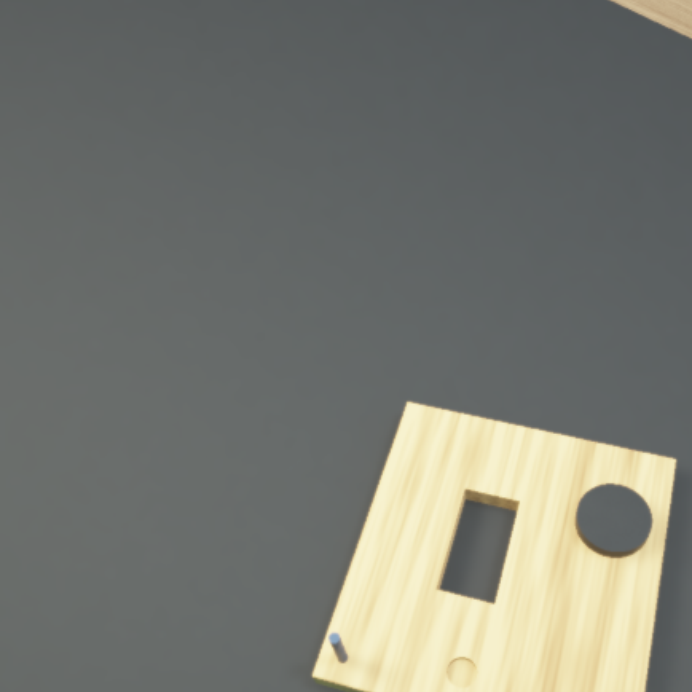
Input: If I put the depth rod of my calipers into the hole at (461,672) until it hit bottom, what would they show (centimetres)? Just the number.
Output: 0.4
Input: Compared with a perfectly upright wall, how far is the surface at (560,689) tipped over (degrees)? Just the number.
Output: 90
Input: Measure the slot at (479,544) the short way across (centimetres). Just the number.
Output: 2.8
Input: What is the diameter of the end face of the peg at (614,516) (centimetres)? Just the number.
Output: 3.6
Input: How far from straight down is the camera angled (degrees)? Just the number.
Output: 38
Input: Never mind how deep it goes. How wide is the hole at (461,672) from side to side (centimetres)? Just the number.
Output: 1.3
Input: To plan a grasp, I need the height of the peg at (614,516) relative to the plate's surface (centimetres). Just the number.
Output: 0.7
